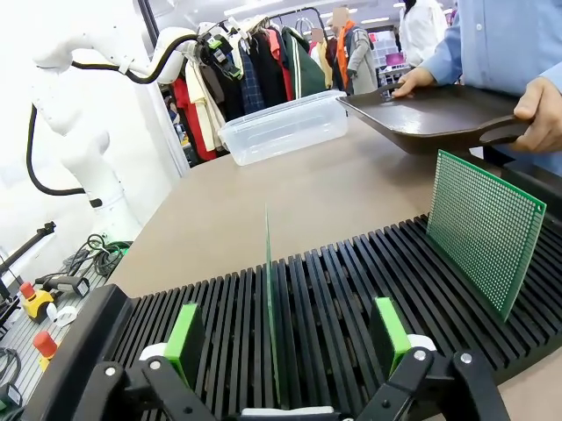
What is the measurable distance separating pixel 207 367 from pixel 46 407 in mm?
132

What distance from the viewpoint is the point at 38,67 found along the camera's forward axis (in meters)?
0.643

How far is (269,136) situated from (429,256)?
1.858 ft

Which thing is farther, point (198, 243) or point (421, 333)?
point (198, 243)

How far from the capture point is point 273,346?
18.5 cm

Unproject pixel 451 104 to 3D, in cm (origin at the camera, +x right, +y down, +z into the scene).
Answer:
(31.6, -21.0, 50.3)

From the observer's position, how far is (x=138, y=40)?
1858 millimetres

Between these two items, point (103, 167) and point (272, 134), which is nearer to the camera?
point (272, 134)

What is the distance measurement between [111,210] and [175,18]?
14.387ft

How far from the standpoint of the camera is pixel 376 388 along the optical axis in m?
0.147

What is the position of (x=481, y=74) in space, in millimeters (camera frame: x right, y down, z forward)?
(374, -268, 466)

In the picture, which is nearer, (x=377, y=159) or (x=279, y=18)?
(x=377, y=159)

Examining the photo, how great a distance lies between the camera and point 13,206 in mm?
1212

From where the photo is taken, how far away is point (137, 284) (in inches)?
14.86

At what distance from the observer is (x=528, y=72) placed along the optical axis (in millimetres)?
344

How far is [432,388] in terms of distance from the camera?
0.087 metres

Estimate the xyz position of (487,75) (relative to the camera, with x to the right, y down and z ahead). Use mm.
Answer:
(376, -260, 449)

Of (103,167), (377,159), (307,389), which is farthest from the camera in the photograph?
(103,167)

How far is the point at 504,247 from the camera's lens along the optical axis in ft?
0.515

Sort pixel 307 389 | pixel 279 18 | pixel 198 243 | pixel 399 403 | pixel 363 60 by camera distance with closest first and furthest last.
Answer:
1. pixel 399 403
2. pixel 307 389
3. pixel 198 243
4. pixel 279 18
5. pixel 363 60

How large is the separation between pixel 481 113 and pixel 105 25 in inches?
37.88

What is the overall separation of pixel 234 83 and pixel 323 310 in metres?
1.881

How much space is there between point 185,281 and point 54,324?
1.726ft
